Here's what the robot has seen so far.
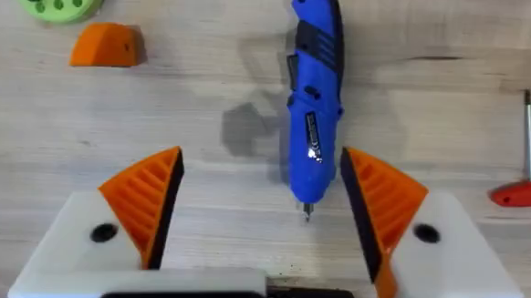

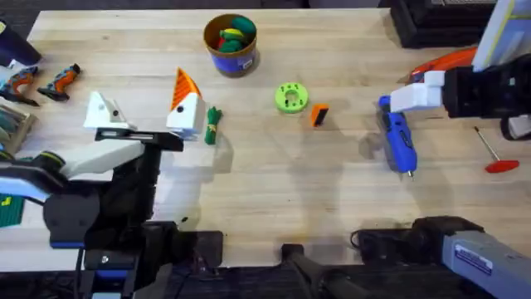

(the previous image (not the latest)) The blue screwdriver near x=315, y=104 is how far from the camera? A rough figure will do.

31 centimetres

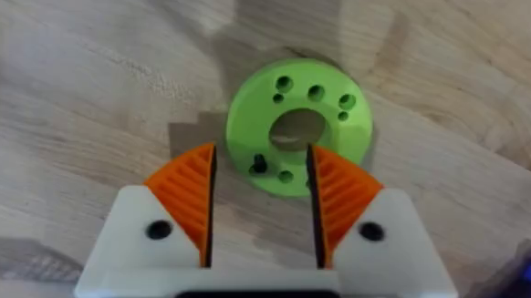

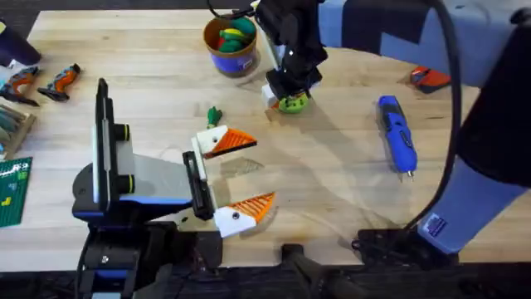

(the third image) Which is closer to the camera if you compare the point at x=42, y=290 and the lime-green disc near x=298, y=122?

The lime-green disc near x=298, y=122

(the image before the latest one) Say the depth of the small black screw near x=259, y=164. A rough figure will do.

21 centimetres

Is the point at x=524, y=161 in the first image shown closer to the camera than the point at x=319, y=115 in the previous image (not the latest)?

No

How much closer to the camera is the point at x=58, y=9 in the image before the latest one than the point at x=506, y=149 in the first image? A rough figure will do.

18 centimetres

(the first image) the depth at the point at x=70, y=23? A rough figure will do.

34 centimetres

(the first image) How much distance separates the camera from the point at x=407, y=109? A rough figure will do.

36 centimetres

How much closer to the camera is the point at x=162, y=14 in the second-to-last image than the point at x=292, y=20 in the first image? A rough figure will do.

15 centimetres

